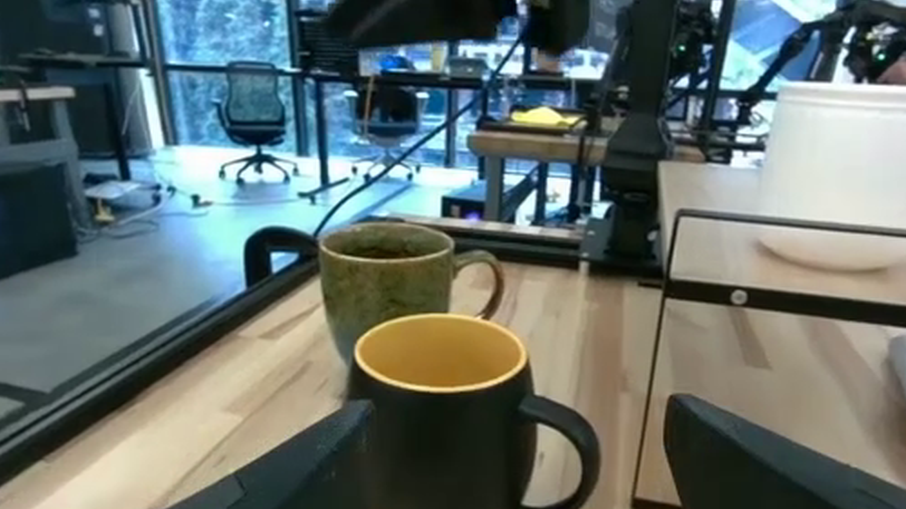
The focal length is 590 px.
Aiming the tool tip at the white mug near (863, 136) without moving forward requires nineteen centimetres right and four centimetres up.
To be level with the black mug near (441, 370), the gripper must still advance twenty-one centimetres.
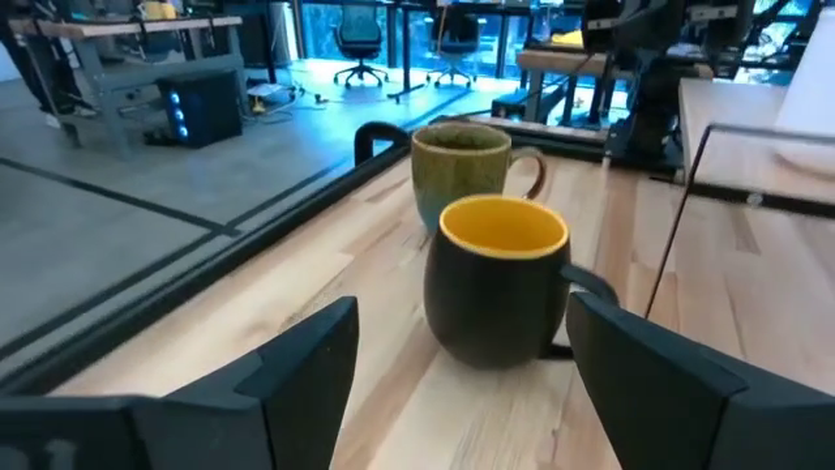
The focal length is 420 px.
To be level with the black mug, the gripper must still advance fourteen centimetres.
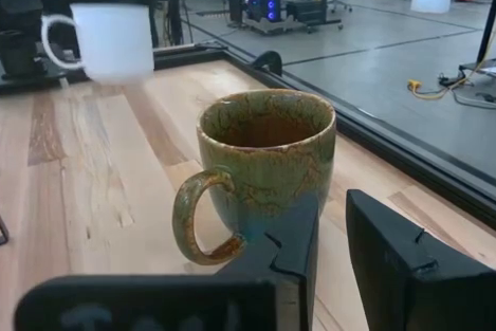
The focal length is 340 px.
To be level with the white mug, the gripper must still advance thirty-one centimetres.
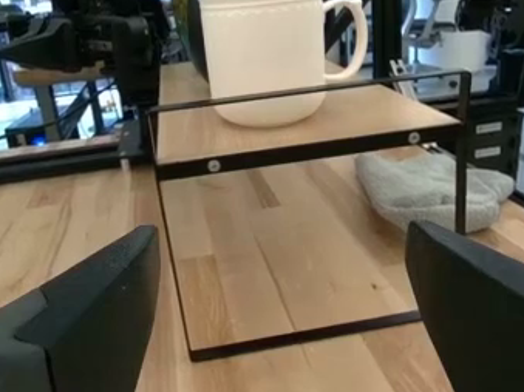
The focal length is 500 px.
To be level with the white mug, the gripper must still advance twenty-five centimetres.
